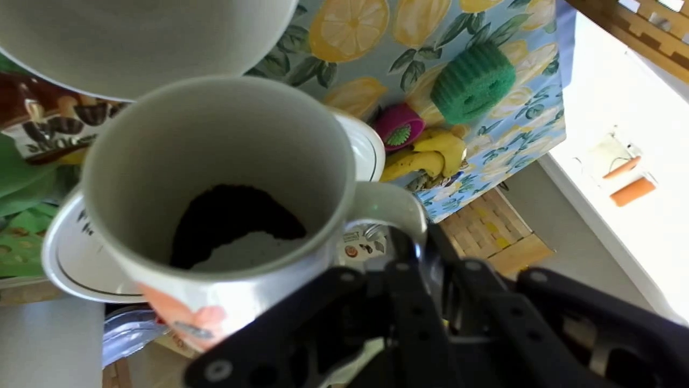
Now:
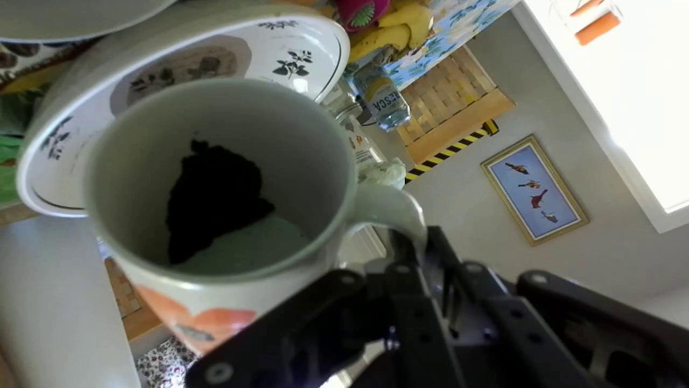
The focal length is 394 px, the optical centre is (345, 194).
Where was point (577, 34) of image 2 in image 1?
[612, 196]
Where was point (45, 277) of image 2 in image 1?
[37, 369]
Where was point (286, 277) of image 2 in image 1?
moved
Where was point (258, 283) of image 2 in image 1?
moved
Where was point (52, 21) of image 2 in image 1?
[120, 85]
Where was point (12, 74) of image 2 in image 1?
[74, 141]
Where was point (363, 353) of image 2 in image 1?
on the gripper
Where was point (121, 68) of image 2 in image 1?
hidden
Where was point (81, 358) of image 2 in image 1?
out of view
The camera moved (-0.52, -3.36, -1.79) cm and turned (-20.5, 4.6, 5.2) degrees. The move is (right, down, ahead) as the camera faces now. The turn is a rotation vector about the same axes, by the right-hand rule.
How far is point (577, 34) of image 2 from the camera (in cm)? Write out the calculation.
Same point in image 1: (612, 196)
Lens distortion: small
With the camera's turn undone = (612, 196) rotated by (20.5, -4.6, -5.2) degrees = (578, 28)
Shift in y = 28 - 34 = -6 px, too small to triangulate
Depth by eye ≈ 233.2 cm
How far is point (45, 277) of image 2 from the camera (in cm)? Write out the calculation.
Same point in image 1: (37, 369)
Lens distortion: small
With the camera's turn undone = (37, 369) rotated by (20.5, -4.6, -5.2) degrees = (28, 250)
Shift in y = 250 - 277 = -27 px
Pixels from centre = 250 - 194 = 56 px
Depth = (focal length * move down - pixels from centre * move ahead) / shift = (394 * (-3.36) - 56 * (-1.79)) / (-27) = (-1323.84 - (-100.24)) / (-27) = -1223.6 / (-27) = 45.3 cm
